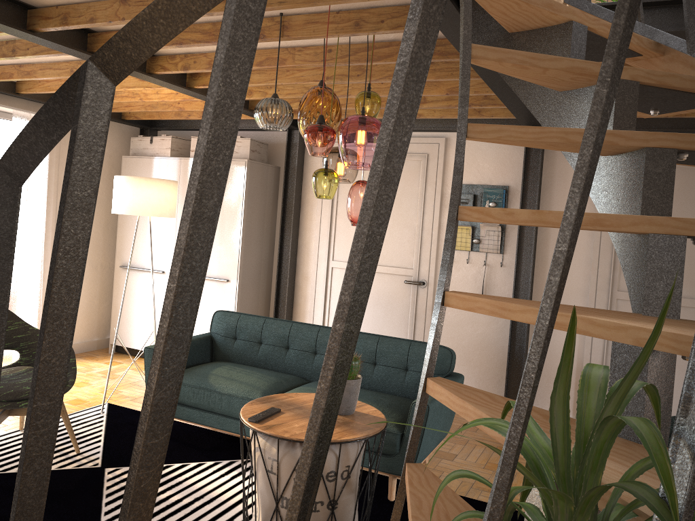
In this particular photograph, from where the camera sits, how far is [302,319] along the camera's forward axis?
5806mm

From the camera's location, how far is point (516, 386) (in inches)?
192

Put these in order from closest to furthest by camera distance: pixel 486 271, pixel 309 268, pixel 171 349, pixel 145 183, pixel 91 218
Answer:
pixel 171 349
pixel 91 218
pixel 145 183
pixel 486 271
pixel 309 268

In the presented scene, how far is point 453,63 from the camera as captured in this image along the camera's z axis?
3479 millimetres

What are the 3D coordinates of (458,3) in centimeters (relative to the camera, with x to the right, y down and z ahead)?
(47, -97, 253)

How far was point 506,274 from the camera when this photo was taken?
16.4 feet

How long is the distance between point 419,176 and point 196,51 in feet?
7.58

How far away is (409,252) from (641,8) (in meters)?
3.29

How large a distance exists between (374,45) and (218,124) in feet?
9.09

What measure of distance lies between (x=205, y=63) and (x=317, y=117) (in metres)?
1.23

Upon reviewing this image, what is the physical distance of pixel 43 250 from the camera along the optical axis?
17.9ft

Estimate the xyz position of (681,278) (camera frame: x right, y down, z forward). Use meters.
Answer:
(0.75, 0.10, 1.34)

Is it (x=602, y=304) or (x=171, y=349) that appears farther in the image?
(x=602, y=304)

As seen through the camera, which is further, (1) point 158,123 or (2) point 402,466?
(1) point 158,123

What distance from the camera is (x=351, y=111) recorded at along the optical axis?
5.04 meters

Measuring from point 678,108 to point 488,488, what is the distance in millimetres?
2446

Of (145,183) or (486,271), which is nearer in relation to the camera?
(145,183)

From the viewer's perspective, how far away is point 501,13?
1.94 m

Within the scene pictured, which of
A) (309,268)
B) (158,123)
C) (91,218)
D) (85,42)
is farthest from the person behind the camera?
(158,123)

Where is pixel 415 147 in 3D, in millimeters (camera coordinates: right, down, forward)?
(597, -773, 5317)

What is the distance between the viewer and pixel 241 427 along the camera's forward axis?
2.65 m

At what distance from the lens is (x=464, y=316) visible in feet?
16.9

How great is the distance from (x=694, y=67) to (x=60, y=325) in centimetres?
223
